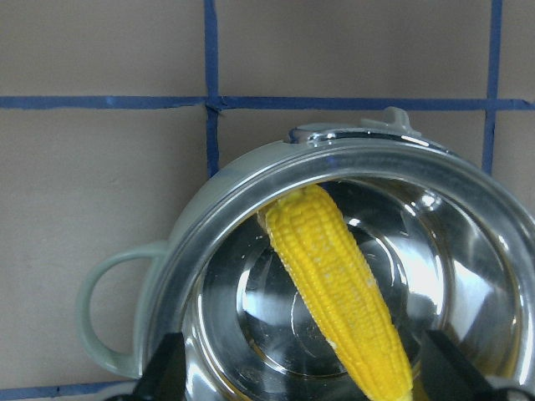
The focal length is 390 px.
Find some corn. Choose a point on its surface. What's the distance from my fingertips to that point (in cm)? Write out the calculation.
Where the fingertips would meet: at (299, 340), depth ≈ 16.0 cm
Corn: at (313, 241), depth ≈ 23.7 cm
Forward = object depth - fingertip depth = 23.7 - 16.0 = 7.7 cm
Right of the fingertips ≈ 1.4 cm
Down from the fingertips ≈ -3.3 cm
Total distance = √(forward² + right² + down²) = √(7.7² + 1.4² + (-3.3)²) = 8.5 cm
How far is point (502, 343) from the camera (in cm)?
25.7
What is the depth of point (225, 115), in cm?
31.4
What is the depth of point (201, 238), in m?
0.196
